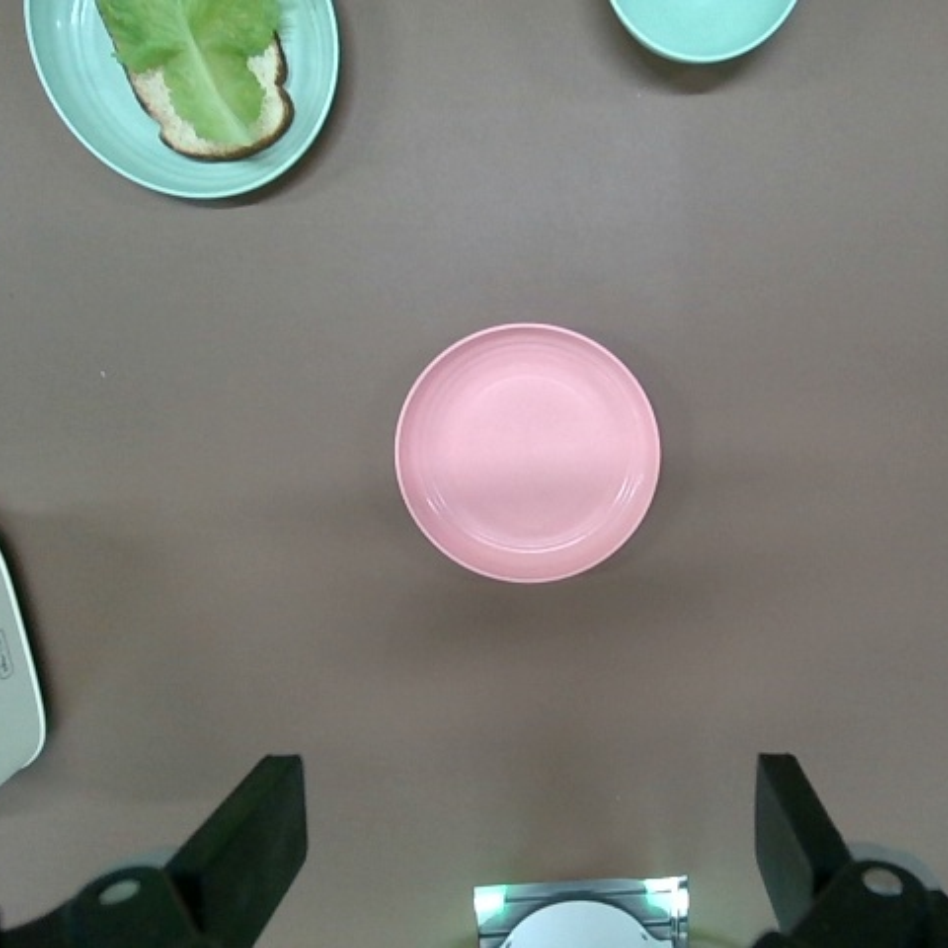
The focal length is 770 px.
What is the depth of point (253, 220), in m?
0.546
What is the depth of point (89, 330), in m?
0.561
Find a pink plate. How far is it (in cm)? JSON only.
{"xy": [528, 453], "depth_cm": 59.3}
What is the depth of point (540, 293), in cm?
56.6
